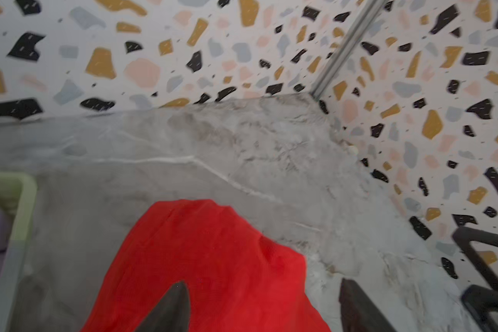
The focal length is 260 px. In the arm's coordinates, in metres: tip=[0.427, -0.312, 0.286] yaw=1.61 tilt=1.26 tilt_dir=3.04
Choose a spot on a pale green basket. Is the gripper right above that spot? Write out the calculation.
Pale green basket: at (21, 203)
Where the gripper would land: below the image
Offset right in the image ≈ -0.193 m
Offset up in the image ≈ 0.137 m
Image right, in the arm's axes = (cos(yaw), sin(yaw)) = (cos(1.61), sin(1.61)) = (-0.039, 0.999)
Image up, in the arm's axes = (-sin(yaw), cos(yaw)) = (-0.999, -0.039)
Move = offset right × image right + offset up × image up = -0.193 × (-0.039, 0.999) + 0.137 × (-0.999, -0.039) = (-0.129, -0.198) m
Target = tip + move = (0.427, -0.312) + (-0.129, -0.198) = (0.298, -0.510) m
Distance to move = √((-0.129)² + (-0.198)²) = 0.236 m
Lined up (within 0.02 m)? 0.236 ≥ 0.02, so no
